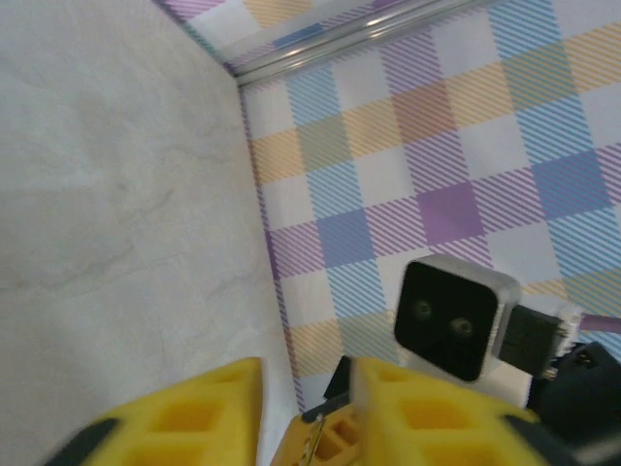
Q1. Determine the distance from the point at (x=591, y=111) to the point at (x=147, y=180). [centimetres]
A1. Around 63.0 centimetres

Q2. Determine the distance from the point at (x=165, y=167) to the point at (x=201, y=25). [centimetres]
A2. Around 29.5 centimetres

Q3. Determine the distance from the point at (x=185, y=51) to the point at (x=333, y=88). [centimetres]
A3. Around 27.2 centimetres

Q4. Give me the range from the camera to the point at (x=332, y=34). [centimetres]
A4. Around 65.8 centimetres

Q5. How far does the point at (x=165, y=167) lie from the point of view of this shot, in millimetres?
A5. Around 409 millimetres

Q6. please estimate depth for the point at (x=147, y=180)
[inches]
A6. Around 14.8 inches

